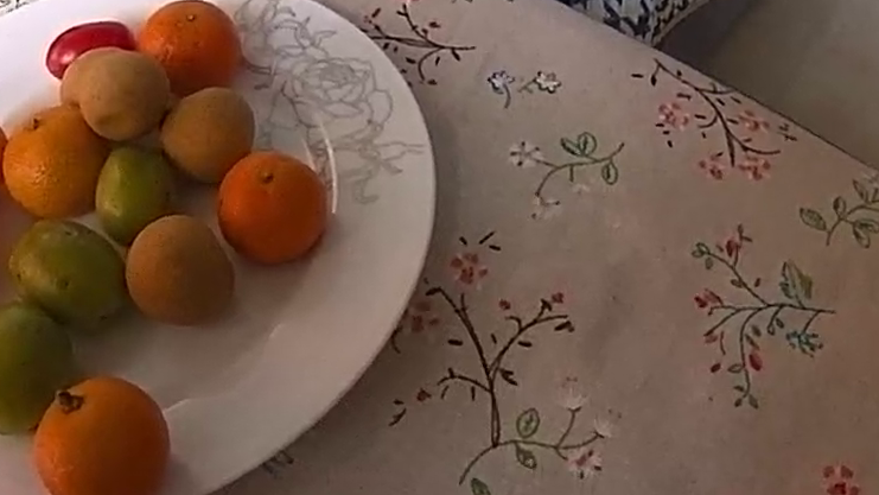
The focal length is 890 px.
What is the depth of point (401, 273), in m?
0.230
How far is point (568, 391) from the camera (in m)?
0.228
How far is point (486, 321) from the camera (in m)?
0.238
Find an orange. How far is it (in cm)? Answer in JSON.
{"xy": [271, 203], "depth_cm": 22.5}
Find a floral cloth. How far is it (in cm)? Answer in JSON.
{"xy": [673, 310], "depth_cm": 24.3}
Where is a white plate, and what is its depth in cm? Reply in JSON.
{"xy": [239, 386], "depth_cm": 21.8}
